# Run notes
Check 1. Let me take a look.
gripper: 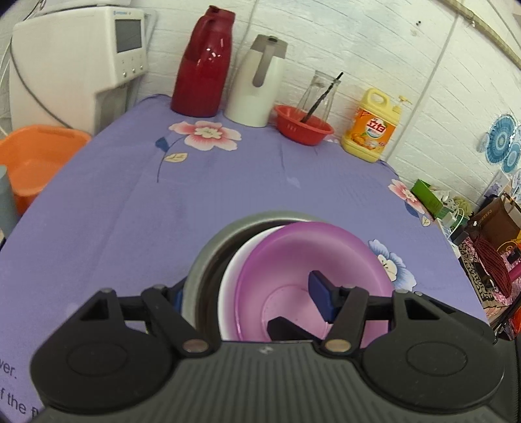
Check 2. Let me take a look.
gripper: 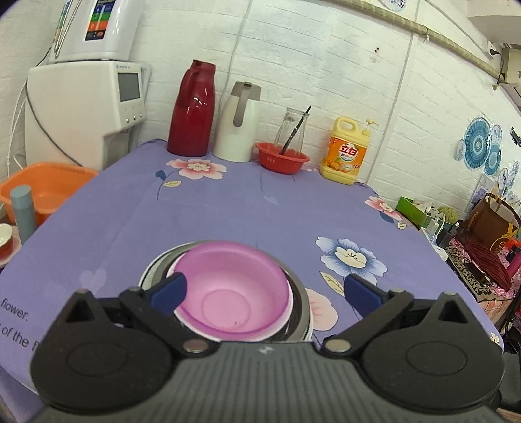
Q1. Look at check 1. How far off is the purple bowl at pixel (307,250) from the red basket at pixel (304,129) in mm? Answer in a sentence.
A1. My estimate is 517 millimeters.

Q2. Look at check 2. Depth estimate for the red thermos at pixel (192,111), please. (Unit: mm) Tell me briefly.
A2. Estimated at 646 millimeters.

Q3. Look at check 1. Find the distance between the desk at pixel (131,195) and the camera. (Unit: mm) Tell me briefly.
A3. Maybe 287 millimeters.

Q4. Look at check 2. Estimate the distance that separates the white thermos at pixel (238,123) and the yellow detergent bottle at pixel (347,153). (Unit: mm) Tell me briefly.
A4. Looks like 396 millimeters.

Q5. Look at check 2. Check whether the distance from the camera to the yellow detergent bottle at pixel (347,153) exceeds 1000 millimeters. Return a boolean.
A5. False

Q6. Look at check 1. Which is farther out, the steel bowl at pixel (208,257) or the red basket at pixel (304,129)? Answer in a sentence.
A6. The more distant is the red basket.

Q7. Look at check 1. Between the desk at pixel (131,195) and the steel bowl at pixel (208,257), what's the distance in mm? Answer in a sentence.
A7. I get 227 millimeters.

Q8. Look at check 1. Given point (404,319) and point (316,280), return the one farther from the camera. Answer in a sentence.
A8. It would be point (316,280).

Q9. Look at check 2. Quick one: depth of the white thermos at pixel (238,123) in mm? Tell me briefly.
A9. 661 millimeters from the camera.

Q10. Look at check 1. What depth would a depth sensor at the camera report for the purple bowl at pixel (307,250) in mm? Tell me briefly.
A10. 149 millimeters.

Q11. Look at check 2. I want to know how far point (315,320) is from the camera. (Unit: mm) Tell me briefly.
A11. Looks like 272 millimeters.

